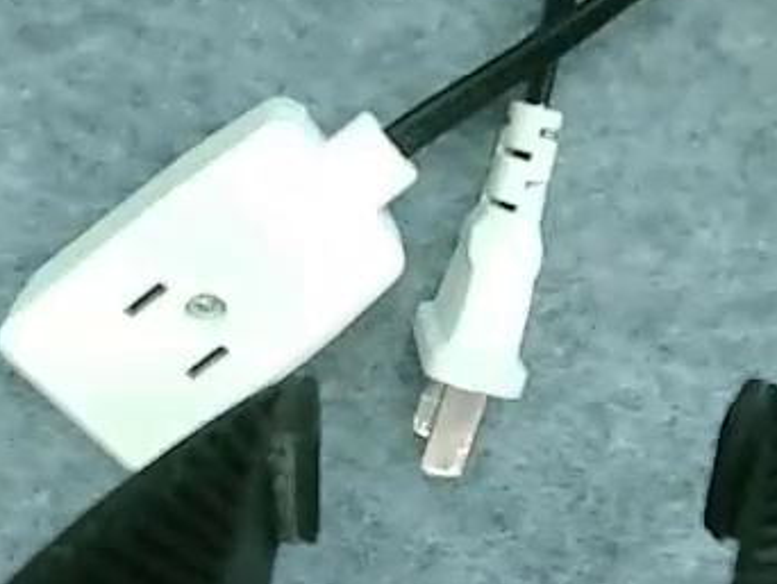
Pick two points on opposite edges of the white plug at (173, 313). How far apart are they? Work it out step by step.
Real span ≈ 5.8 cm
Endpoints: (56, 405), (391, 143)
Span in the image = √((391 - 56)² + (405 - 143)²) = 425 px
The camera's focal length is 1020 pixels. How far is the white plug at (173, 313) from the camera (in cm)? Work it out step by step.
Distance = focal length × real span / span in the image = 1020 × 5.8 / 425 = 13.9 cm
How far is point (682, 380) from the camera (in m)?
0.172
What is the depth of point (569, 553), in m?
0.183
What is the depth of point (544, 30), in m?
0.145
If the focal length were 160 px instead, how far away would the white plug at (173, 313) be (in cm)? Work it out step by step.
Distance = focal length × real span / span in the image = 160 × 5.8 / 425 = 2.2 cm
